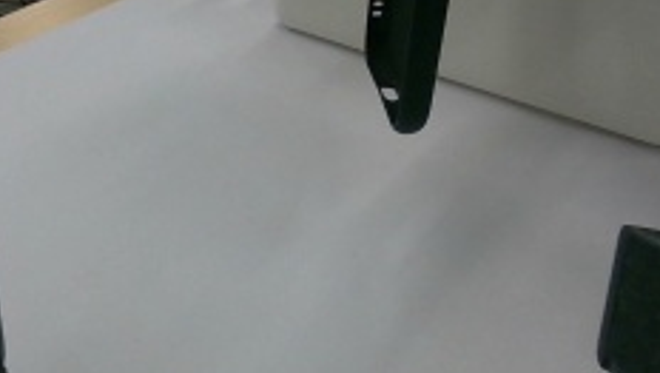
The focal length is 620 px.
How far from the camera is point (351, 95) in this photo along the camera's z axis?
37.7cm

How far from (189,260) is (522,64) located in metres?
0.21

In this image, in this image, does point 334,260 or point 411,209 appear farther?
point 411,209

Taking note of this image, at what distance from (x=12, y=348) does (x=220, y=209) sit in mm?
110

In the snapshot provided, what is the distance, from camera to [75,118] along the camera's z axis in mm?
342

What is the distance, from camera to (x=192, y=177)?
0.31 m

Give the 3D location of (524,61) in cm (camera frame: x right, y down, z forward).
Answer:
(10.3, -6.7, 35.0)

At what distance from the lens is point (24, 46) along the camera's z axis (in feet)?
1.34

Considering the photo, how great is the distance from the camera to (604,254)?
0.932 feet

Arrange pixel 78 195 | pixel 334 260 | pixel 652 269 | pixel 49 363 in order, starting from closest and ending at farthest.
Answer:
1. pixel 652 269
2. pixel 49 363
3. pixel 334 260
4. pixel 78 195

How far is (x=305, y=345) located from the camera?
0.23 metres

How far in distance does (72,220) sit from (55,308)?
0.05 meters

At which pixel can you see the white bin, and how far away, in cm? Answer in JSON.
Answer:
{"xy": [559, 18], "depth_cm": 32.8}

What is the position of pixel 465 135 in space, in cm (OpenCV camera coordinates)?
(7.2, -2.8, 35.1)

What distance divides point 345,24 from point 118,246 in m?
0.21

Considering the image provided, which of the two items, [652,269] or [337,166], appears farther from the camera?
[337,166]

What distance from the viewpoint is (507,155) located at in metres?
0.34

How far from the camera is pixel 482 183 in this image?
0.32 m
